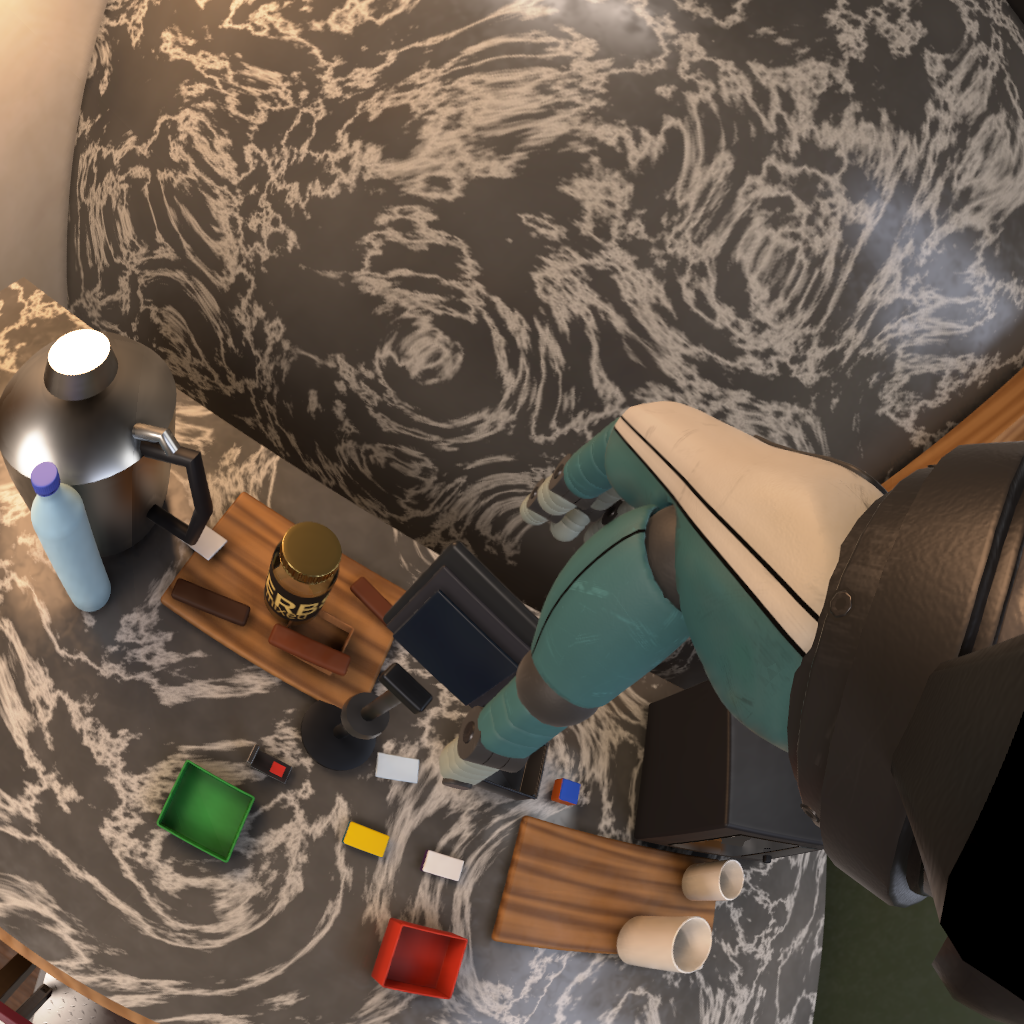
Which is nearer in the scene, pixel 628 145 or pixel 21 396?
pixel 21 396

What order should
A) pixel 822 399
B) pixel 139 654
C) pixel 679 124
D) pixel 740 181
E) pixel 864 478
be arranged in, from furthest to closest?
pixel 822 399
pixel 740 181
pixel 679 124
pixel 139 654
pixel 864 478

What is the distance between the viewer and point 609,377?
107.0 centimetres

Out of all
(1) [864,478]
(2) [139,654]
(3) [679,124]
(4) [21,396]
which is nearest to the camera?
(1) [864,478]

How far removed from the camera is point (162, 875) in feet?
1.190

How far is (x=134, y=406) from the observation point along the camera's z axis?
1.413 feet

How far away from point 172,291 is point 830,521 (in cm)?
166.2

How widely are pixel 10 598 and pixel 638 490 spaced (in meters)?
0.802

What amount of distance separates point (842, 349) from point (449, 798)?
116.8 cm

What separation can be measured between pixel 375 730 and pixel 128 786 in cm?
35.5

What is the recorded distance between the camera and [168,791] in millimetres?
432

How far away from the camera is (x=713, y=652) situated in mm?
69

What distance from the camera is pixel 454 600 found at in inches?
13.94

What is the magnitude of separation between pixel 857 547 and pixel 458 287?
108.7cm

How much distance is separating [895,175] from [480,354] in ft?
3.368

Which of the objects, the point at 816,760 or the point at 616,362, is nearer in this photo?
the point at 816,760

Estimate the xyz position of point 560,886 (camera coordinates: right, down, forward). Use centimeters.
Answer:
(7.8, 60.1, 61.2)

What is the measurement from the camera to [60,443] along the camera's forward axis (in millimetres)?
357

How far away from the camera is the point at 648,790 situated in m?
0.790

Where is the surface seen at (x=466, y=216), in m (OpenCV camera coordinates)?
(-0.095, -0.617, 0.879)

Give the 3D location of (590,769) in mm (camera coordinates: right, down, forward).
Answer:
(143, 470, 791)

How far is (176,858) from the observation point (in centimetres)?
38.7
